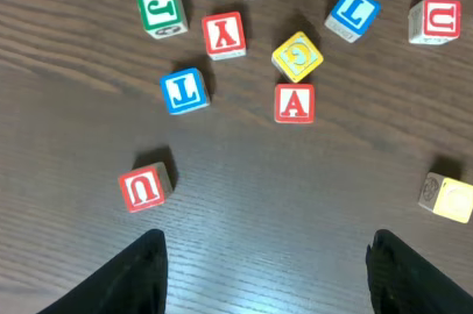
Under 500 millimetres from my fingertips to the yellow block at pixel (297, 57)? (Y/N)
Y
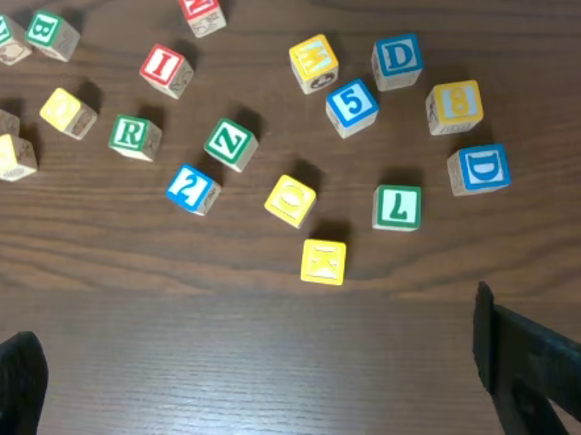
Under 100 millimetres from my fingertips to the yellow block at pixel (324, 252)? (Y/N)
N
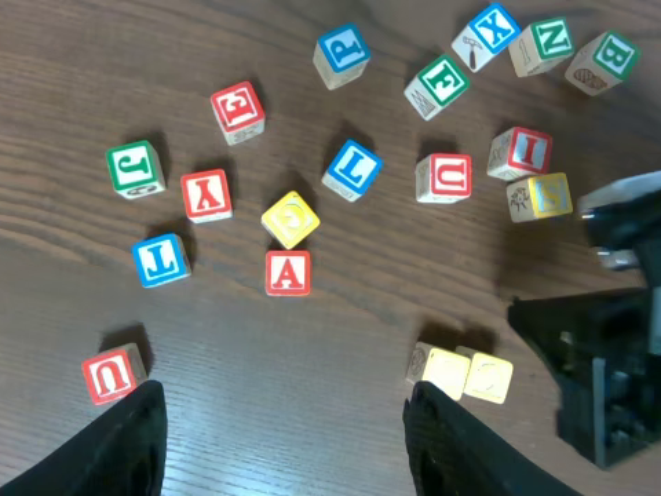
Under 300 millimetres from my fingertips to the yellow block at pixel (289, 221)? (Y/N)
Y
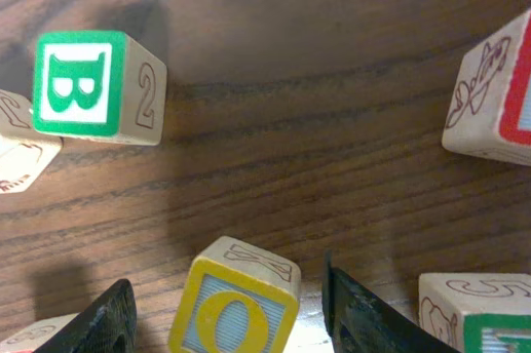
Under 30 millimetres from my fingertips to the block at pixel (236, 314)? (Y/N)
Y
